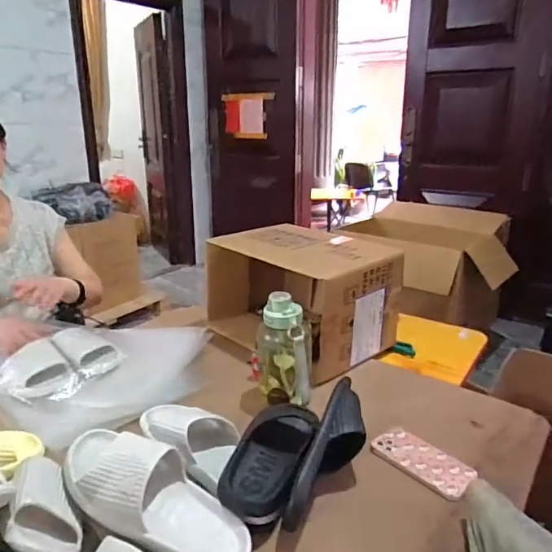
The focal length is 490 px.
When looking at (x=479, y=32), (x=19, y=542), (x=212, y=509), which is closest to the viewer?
(x=19, y=542)

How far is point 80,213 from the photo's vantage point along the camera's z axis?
7.572 ft

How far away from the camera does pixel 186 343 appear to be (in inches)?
42.54

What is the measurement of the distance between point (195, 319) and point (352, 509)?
0.667 m

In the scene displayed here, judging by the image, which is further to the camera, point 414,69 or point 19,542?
point 414,69

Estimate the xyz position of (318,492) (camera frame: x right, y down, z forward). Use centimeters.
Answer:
(6.4, 32.6, 73.3)

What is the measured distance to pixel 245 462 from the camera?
0.713 metres

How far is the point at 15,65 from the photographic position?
2.317m

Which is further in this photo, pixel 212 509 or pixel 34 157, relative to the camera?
pixel 34 157

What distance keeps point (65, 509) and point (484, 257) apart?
6.111 ft

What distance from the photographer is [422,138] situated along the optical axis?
2.441 m

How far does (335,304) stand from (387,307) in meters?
0.177

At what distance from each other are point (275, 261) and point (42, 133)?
1997mm

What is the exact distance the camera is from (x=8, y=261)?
3.983ft

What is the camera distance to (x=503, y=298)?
101.92 inches

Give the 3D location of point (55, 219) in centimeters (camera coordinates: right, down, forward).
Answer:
(-59.2, -15.2, 130.7)

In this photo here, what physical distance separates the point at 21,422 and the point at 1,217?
61.2cm

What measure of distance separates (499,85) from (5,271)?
2.162 metres

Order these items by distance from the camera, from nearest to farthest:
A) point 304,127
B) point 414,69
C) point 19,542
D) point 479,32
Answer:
point 19,542
point 479,32
point 414,69
point 304,127

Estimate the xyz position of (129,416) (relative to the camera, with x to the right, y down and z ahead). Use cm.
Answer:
(-25.6, 24.4, 84.6)

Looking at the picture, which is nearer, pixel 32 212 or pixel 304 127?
pixel 32 212

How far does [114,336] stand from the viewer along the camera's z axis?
1.077 metres

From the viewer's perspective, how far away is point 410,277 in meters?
1.947
